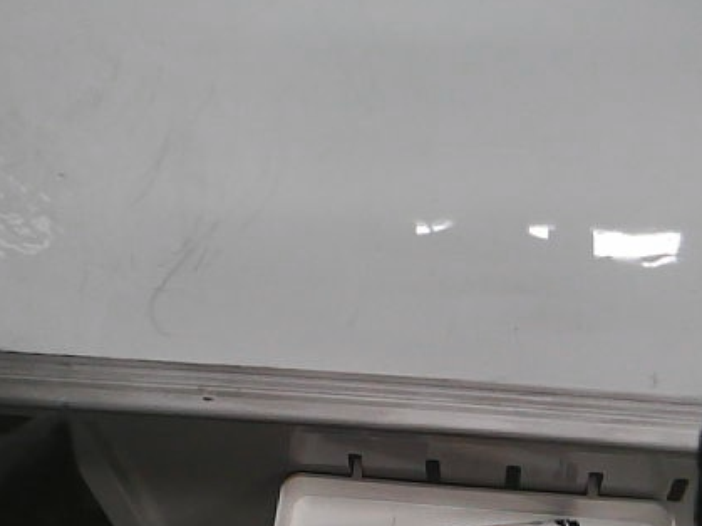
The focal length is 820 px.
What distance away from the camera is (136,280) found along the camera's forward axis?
0.31m

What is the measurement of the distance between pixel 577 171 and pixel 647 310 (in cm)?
5.3

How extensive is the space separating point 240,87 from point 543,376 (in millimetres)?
148

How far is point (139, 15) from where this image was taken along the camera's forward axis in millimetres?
296

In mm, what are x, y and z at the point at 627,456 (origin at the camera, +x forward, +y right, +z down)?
(290, 99, 69)

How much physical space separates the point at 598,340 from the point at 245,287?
127 millimetres

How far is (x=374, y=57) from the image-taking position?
0.928 feet

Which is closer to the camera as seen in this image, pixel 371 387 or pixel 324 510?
pixel 371 387

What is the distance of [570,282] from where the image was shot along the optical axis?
0.918ft

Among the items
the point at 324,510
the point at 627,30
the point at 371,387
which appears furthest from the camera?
the point at 324,510

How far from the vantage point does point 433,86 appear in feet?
0.92

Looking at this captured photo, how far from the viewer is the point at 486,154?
0.917 feet

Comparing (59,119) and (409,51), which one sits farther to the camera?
(59,119)

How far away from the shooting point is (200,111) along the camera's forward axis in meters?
0.30

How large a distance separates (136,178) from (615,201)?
0.17 metres

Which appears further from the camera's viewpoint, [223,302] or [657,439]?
[223,302]

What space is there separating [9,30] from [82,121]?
0.04 meters

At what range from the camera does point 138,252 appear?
0.31 meters

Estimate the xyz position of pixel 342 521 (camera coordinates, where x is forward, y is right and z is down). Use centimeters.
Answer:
(42.3, -0.4, 13.2)

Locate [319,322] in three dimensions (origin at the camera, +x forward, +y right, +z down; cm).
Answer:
(29.8, -1.1, 2.1)

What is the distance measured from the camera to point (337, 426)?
0.979 ft

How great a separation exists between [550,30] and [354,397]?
14.4 centimetres

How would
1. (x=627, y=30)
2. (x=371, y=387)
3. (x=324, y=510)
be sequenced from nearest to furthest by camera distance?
(x=627, y=30), (x=371, y=387), (x=324, y=510)
